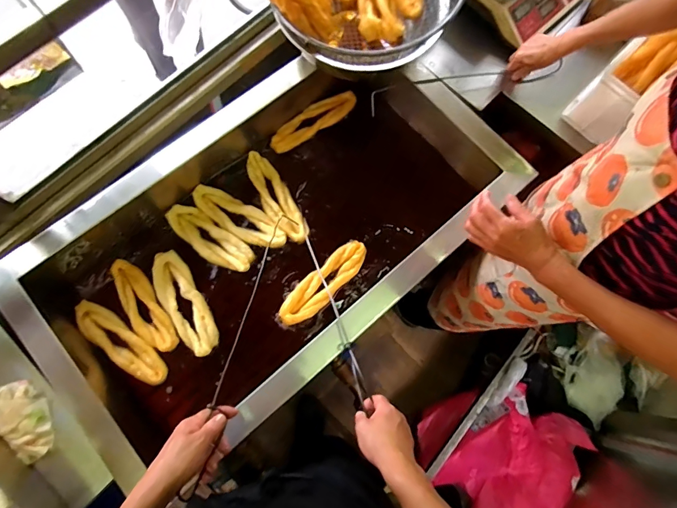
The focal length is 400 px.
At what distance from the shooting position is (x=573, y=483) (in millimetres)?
1203

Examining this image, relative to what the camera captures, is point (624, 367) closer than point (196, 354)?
No

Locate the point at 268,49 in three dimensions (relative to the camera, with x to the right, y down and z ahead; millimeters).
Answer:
(-196, -566, 1085)

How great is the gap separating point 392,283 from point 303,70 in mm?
561

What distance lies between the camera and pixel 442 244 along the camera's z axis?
0.833m

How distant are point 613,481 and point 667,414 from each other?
246 mm

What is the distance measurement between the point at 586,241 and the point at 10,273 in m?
1.062

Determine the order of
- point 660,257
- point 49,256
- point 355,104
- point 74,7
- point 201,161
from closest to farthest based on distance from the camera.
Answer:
point 660,257, point 74,7, point 49,256, point 201,161, point 355,104

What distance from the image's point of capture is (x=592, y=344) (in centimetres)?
131.6

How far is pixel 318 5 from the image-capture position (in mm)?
746

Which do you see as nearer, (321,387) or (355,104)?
(355,104)

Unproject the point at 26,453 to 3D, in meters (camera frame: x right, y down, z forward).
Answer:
(-0.568, 0.364, 0.686)

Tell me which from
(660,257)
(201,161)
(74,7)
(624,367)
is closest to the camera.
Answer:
(660,257)

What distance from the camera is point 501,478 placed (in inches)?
46.78

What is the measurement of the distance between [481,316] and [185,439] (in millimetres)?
690

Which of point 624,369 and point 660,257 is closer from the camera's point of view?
point 660,257

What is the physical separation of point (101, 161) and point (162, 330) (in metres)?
0.442

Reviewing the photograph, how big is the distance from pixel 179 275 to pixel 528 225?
28.13 inches

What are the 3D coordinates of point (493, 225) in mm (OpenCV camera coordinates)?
(235, -43, 625)

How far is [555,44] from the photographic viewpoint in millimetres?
855

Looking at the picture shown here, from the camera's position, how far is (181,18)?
5.410 ft

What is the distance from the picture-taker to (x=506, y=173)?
2.927 feet

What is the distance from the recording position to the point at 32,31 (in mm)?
639
